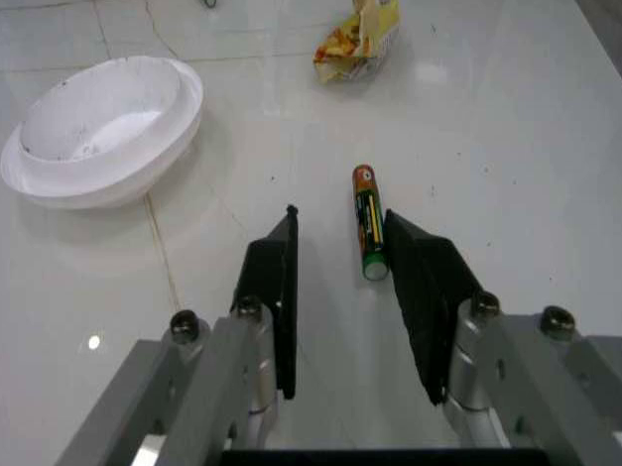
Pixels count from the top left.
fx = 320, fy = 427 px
Question: how far is it pixel <19, 285> to the small battery seen at <368, 234>
I need it in inches. Leave out the unit.
Answer: 5.5

Question: pixel <449, 117> further than 5.3 inches from cam
Answer: yes

Question: Which object has the greater depth, pixel <143, 18> or the small battery seen at <368, 234>?
Answer: pixel <143, 18>

Question: Need the closer of pixel <388, 205> and pixel <230, 107> to the camera.
Answer: pixel <388, 205>

Question: Which one is more in the foreground, pixel <19, 285> or pixel <541, 107>?
Answer: pixel <19, 285>

Question: How far off is pixel <372, 400> from whoever took this picture (inches)? Leave out the unit.
Answer: 3.9

